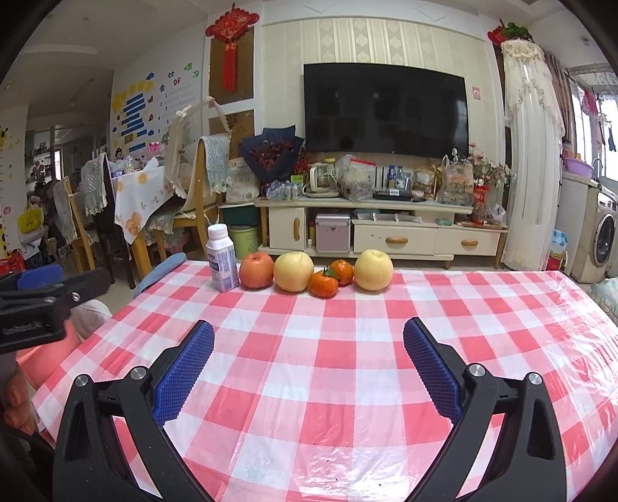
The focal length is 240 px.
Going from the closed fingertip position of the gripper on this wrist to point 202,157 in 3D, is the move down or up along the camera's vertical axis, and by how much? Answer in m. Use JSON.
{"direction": "up", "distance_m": 0.625}

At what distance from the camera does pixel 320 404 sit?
23.4cm

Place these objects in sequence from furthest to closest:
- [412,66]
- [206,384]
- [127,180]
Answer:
[412,66] > [127,180] > [206,384]

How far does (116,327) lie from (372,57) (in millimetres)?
2051

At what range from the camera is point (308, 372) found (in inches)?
11.10

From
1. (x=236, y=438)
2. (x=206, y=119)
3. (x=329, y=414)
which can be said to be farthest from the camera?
(x=206, y=119)

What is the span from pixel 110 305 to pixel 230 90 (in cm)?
183.0

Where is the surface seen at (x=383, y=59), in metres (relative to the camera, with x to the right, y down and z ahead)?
(0.544, -1.462, 1.261)

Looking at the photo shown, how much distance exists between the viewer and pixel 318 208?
1.526 meters

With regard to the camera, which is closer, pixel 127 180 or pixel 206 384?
pixel 206 384

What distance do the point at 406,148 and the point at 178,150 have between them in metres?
1.470

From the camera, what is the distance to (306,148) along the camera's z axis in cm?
158.2

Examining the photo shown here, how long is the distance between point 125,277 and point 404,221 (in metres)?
2.130

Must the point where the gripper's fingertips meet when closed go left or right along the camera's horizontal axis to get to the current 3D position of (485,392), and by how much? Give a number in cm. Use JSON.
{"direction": "right", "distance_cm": 5.3}

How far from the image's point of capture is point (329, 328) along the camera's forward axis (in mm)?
364

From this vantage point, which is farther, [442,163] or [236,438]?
[442,163]

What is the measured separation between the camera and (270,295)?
18.23 inches

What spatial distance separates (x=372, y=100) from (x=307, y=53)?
0.655m

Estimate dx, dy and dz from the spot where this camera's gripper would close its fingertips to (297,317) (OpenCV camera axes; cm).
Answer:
(-2.3, 6.9, 26.3)

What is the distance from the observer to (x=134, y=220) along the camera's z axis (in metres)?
1.171

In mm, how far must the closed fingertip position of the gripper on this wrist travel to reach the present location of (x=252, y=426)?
178

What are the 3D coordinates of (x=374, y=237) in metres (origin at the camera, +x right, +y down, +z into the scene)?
(0.400, -0.113, 1.460)

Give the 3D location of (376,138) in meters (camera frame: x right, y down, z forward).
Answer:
(0.458, -0.821, 1.474)

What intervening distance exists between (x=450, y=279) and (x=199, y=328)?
0.534 meters

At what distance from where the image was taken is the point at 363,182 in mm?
1371

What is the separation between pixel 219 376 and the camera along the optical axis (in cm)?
26.9

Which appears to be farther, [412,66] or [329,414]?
[412,66]
